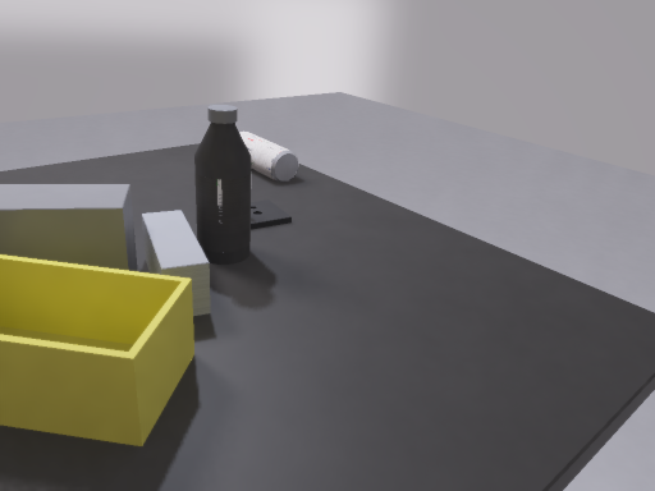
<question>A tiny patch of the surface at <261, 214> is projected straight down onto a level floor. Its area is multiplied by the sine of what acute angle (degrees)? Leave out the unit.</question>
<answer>89</answer>
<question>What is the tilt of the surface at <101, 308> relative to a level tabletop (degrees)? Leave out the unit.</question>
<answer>90</answer>
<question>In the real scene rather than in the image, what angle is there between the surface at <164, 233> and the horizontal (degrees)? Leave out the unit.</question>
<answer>0</answer>
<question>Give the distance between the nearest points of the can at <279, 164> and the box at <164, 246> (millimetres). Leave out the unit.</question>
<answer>265</answer>
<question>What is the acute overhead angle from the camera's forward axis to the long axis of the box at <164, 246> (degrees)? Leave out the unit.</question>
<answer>26</answer>
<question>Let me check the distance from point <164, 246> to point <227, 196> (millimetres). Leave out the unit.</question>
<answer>92</answer>
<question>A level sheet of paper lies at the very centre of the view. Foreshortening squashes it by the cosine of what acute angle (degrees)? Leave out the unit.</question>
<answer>65</answer>
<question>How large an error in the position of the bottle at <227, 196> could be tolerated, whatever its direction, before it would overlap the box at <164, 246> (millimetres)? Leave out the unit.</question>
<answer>15</answer>
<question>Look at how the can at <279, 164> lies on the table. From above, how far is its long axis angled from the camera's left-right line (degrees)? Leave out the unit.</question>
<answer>51</answer>
